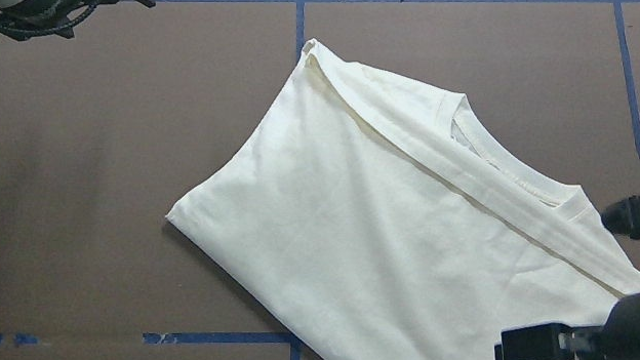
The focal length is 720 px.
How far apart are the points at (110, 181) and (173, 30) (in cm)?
20.0
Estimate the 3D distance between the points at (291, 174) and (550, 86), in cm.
33.1
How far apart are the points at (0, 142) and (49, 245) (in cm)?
13.6
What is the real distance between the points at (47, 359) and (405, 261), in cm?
38.8
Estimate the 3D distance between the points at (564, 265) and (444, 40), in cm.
29.4
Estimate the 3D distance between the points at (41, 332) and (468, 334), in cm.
44.8
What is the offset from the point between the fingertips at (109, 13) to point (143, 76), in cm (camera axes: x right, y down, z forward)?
0.3, 6.2, 13.1
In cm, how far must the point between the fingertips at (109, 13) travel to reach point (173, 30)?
16.4
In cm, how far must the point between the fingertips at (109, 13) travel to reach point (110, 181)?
20.3
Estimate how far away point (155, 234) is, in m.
0.793
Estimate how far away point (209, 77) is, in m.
0.860
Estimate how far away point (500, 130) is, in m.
0.839
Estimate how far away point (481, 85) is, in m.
0.859
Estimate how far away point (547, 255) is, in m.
0.778
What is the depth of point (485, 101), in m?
0.854
